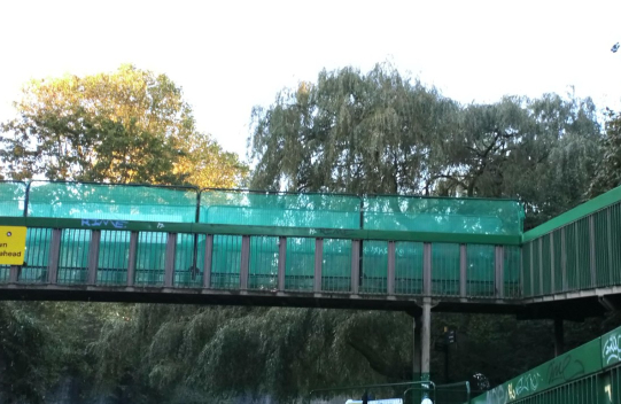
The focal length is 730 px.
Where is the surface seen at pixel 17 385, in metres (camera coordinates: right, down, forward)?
(-11.59, 7.30, 29.75)

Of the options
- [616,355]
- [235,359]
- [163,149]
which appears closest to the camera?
[616,355]

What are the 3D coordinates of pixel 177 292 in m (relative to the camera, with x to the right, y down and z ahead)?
(-3.19, 2.18, 17.81)

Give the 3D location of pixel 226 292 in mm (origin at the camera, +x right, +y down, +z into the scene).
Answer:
(-1983, 2150, 17527)

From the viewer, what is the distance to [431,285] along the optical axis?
692 inches

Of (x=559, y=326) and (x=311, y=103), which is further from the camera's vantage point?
(x=311, y=103)

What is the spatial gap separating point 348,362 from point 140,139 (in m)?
20.8

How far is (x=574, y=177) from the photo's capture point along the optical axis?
20.5 metres

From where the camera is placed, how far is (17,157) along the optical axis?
37.2 m

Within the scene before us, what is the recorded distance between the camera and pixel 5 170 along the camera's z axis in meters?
37.3

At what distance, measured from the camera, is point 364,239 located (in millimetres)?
17990

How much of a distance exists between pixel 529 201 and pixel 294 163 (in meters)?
6.98

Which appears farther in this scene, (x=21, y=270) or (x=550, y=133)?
(x=550, y=133)

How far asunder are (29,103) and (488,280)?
99.5 ft

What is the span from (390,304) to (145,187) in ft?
22.2

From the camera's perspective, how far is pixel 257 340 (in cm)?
2025

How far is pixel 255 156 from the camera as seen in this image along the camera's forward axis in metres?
22.9

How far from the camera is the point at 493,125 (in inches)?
878

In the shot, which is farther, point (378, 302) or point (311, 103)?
point (311, 103)

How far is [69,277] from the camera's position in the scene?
18.0m

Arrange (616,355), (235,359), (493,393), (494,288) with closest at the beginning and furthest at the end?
(616,355) < (493,393) < (494,288) < (235,359)

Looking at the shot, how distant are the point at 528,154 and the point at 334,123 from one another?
598 centimetres

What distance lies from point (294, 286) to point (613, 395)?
13118mm
